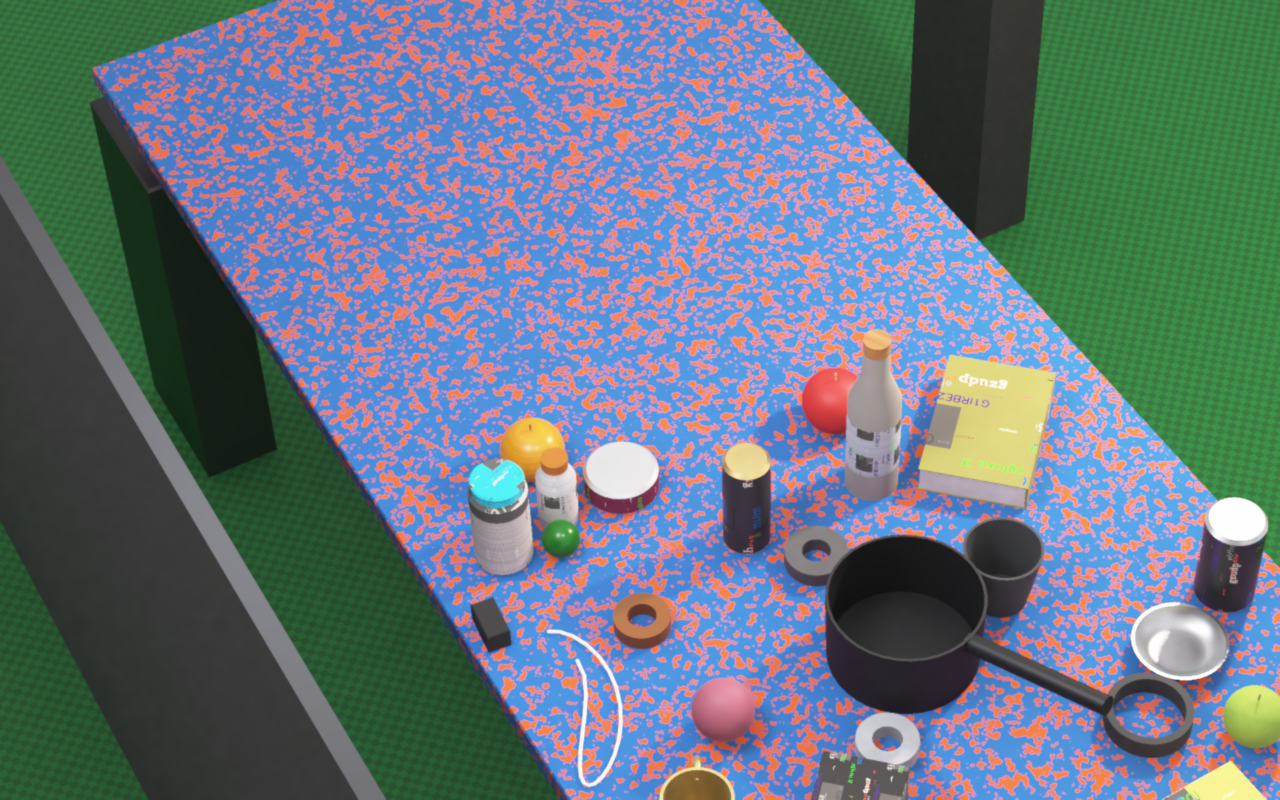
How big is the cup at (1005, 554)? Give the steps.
Physical size ≈ 10.0 cm
Opposite edges: (992, 518), (1024, 605)
Size in pixels = √((1024 − 992)² + (605 − 518)²) = 93 px
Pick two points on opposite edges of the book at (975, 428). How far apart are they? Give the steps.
Physical size ≈ 12.6 cm
Opposite edges: (932, 418), (1041, 444)
Size in pixels = √((1041 − 932)² + (444 − 418)²) = 112 px
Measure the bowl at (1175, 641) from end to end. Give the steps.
Physical size ≈ 10.1 cm
Opposite edges: (1132, 641), (1228, 641)
Size in pixels = 1228 − 1132 = 96 px
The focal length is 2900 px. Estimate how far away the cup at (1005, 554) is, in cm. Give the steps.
Depth = focal length × physical size ÷ size in pixels = 2900 × 10.0 ÷ 93 = 311.8 cm
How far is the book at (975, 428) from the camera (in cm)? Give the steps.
Depth = focal length × physical size ÷ size in pixels = 2900 × 12.6 ÷ 112 = 326.2 cm
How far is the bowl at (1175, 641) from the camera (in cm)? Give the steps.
Depth = focal length × physical size ÷ size in pixels = 2900 × 10.1 ÷ 96 = 305.1 cm
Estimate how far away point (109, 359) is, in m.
2.77
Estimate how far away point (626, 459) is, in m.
3.27
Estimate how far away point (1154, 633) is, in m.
3.12
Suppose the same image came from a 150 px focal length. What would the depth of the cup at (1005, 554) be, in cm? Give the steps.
Depth = focal length × physical size ÷ size in pixels = 150 × 10.0 ÷ 93 = 16.1 cm
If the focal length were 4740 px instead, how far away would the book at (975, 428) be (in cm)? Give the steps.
Depth = focal length × physical size ÷ size in pixels = 4740 × 12.6 ÷ 112 = 533.2 cm
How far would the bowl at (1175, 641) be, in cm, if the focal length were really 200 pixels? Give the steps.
Depth = focal length × physical size ÷ size in pixels = 200 × 10.1 ÷ 96 = 21.0 cm
